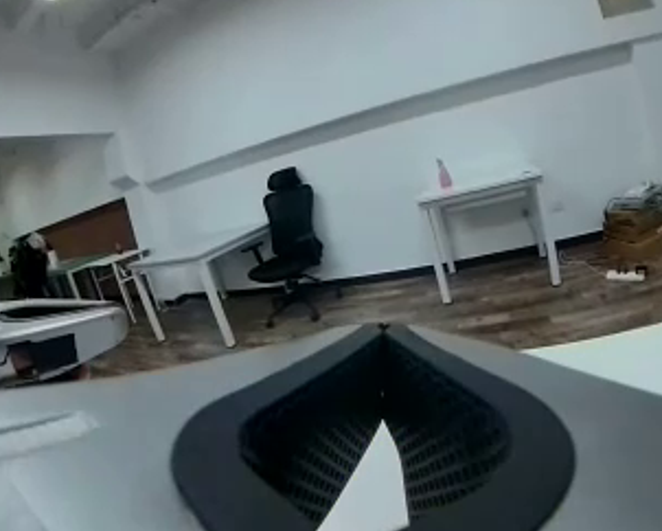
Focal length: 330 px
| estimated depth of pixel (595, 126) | 1.589m. |
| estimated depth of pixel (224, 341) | 2.526m. |
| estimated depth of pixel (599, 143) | 1.622m. |
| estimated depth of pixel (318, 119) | 2.293m. |
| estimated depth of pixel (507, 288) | 1.893m. |
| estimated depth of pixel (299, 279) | 2.904m. |
